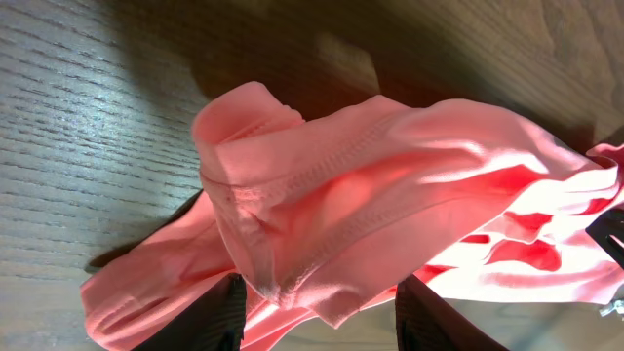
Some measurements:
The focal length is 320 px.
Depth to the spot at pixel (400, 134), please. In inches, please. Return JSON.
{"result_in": 4.5}

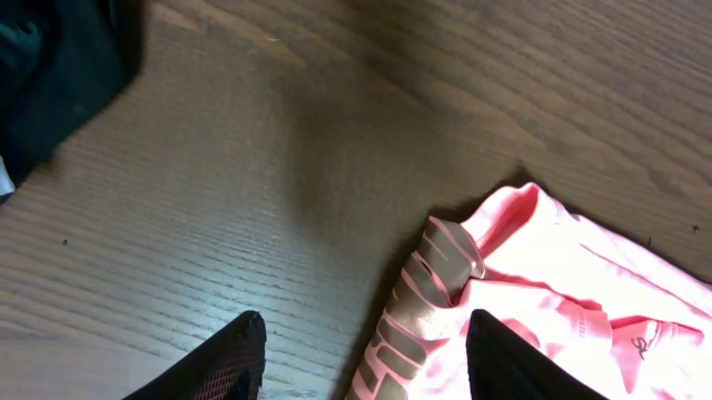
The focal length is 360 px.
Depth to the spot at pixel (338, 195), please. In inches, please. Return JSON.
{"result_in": 8.4}

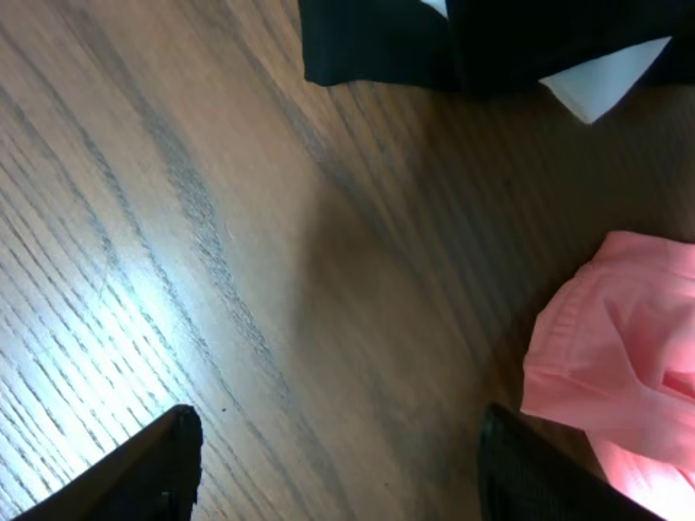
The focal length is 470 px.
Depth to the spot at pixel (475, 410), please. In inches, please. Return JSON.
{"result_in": 7.7}

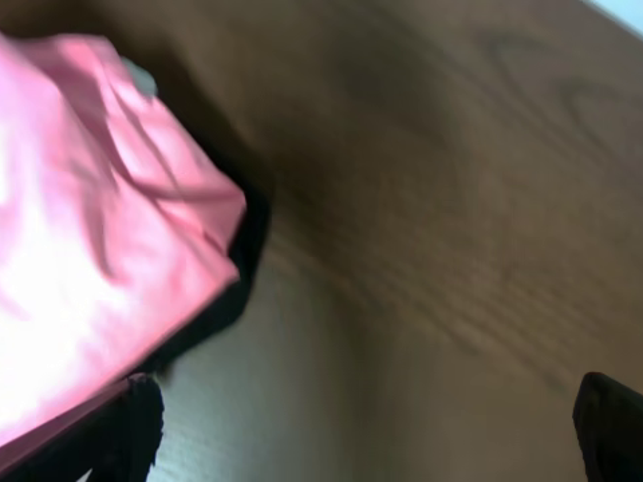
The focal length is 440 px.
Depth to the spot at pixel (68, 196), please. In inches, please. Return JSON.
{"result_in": 7.3}

